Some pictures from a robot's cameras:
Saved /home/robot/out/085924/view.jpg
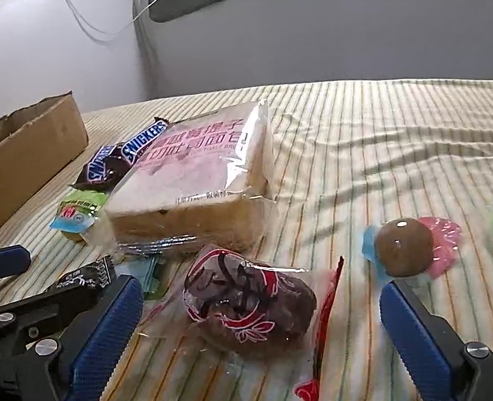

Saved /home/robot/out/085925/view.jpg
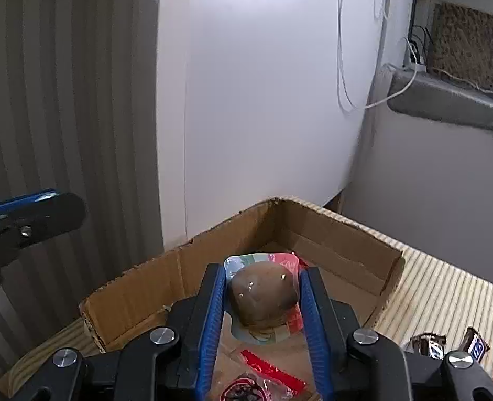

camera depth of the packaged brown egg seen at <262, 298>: 10.6 centimeters.
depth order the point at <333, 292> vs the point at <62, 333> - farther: The point at <333, 292>.
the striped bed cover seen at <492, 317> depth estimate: 27.9 centimeters.
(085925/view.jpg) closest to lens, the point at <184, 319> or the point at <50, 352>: The point at <184, 319>.
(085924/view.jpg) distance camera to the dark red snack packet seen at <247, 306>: 9.4 centimeters.
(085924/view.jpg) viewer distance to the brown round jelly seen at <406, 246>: 12.3 centimeters.
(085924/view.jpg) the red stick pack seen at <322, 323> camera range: 11.5 centimeters.
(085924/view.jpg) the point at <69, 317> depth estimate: 12.2 centimeters.
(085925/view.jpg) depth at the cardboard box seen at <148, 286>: 25.6 centimeters.
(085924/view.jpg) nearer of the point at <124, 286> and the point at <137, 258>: The point at <124, 286>.
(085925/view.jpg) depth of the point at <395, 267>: 28.7 centimeters.
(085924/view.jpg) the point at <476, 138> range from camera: 20.0 centimeters.
